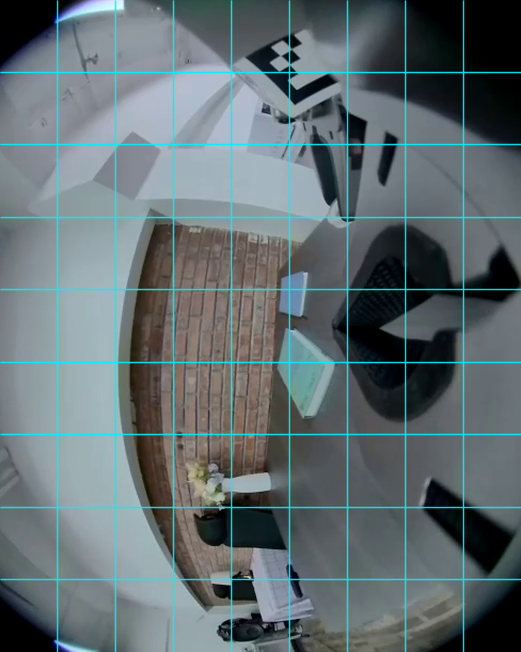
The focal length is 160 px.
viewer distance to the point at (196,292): 718 millimeters
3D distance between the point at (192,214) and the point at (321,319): 749 millimeters
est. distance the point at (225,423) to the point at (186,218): 1029 millimeters
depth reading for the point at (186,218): 679 millimeters
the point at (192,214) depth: 652 millimeters
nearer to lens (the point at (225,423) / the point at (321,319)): the point at (321,319)
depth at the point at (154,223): 641 millimeters
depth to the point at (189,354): 689 millimeters
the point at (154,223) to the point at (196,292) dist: 428 millimeters
